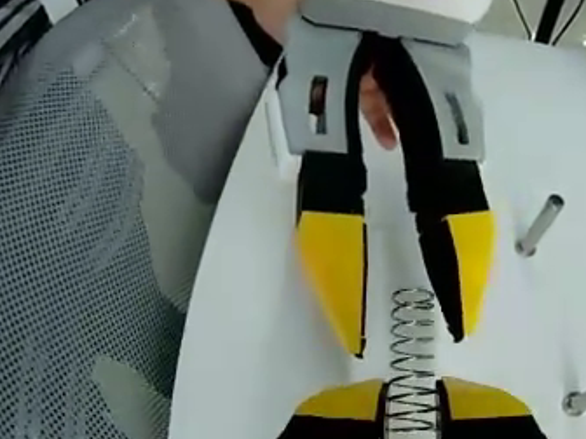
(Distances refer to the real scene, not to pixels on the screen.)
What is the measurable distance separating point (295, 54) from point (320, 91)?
19 millimetres

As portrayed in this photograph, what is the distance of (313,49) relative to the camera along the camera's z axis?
138 millimetres

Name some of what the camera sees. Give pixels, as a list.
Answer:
- spring (415, 364)

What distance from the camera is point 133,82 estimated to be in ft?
0.877

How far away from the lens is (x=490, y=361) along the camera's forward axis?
0.614 feet

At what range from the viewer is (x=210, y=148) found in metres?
0.330

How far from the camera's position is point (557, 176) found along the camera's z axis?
10.23 inches

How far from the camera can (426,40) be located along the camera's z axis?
0.460 ft

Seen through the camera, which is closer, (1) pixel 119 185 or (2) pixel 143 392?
(2) pixel 143 392

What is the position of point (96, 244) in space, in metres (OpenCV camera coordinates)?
(-0.141, 0.017, 0.235)

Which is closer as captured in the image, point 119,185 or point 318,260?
point 318,260

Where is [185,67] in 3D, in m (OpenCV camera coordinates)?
(-0.105, -0.135, 0.309)

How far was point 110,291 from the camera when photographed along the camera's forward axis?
236 mm

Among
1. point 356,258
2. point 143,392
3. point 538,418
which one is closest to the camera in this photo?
point 356,258

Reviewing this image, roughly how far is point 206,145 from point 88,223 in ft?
0.443

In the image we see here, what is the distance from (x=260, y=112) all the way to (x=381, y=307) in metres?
0.226

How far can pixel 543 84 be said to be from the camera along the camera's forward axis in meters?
0.341

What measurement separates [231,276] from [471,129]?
0.181m
